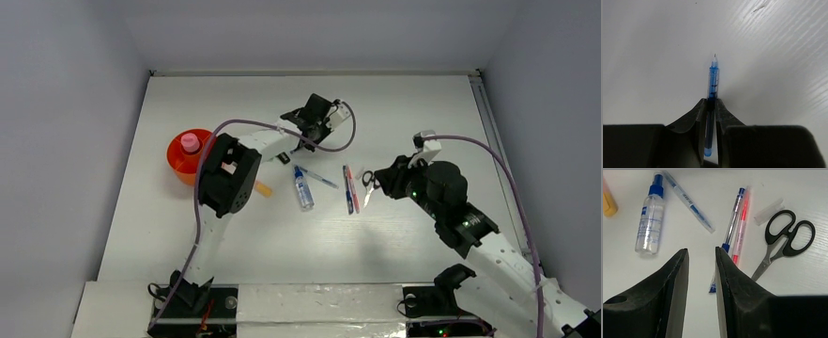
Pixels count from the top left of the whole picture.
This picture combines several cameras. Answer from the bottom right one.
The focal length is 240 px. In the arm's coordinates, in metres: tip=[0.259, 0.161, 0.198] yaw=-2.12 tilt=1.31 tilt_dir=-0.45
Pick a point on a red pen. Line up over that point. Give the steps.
Red pen: pixel (742, 226)
Spot straight below the gripper: (756, 290)
Offset right in the picture: about -0.010 m
Offset up in the picture: about 0.083 m
Picture right, in the arm's axes = (cos(yaw), sin(yaw)) = (cos(-2.12), sin(-2.12)) = (-0.522, -0.853)
Picture up, in the arm's axes = (-sin(yaw), cos(yaw)) = (0.853, -0.522)
Move = offset right * picture right + offset up * picture up = -0.010 * (-0.522, -0.853) + 0.083 * (0.853, -0.522) = (0.076, -0.035) m
Goal = tip + move = (0.259, 0.161) + (0.076, -0.035) = (0.335, 0.126) m
Distance to move = sqrt(0.076^2 + (-0.035)^2) = 0.084 m
Lined up already (within 0.02 m)? 0.084 >= 0.02, so no
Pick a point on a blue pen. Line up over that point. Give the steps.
Blue pen: pixel (733, 217)
Spot straight below the gripper: (756, 290)
Offset right in the picture: about -0.021 m
Offset up in the picture: about 0.100 m
Picture right, in the arm's axes = (cos(yaw), sin(yaw)) = (cos(-2.12), sin(-2.12)) = (-0.522, -0.853)
Picture up, in the arm's axes = (-sin(yaw), cos(yaw)) = (0.853, -0.522)
Move = offset right * picture right + offset up * picture up = -0.021 * (-0.522, -0.853) + 0.100 * (0.853, -0.522) = (0.096, -0.034) m
Goal = tip + move = (0.259, 0.161) + (0.096, -0.034) = (0.355, 0.127) m
Distance to move = sqrt(0.096^2 + (-0.034)^2) = 0.102 m
Lined up already (within 0.02 m)? 0.102 >= 0.02, so no
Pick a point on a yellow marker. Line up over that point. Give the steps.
Yellow marker: pixel (603, 193)
Spot straight below the gripper: (756, 290)
Offset right in the picture: about -0.250 m
Offset up in the picture: about 0.178 m
Picture right, in the arm's axes = (cos(yaw), sin(yaw)) = (cos(-2.12), sin(-2.12)) = (-0.522, -0.853)
Picture up, in the arm's axes = (-sin(yaw), cos(yaw)) = (0.853, -0.522)
Move = offset right * picture right + offset up * picture up = -0.250 * (-0.522, -0.853) + 0.178 * (0.853, -0.522) = (0.282, 0.120) m
Goal = tip + move = (0.259, 0.161) + (0.282, 0.120) = (0.541, 0.281) m
Distance to move = sqrt(0.282^2 + 0.120^2) = 0.306 m
Lined up already (within 0.02 m)? 0.306 >= 0.02, so no
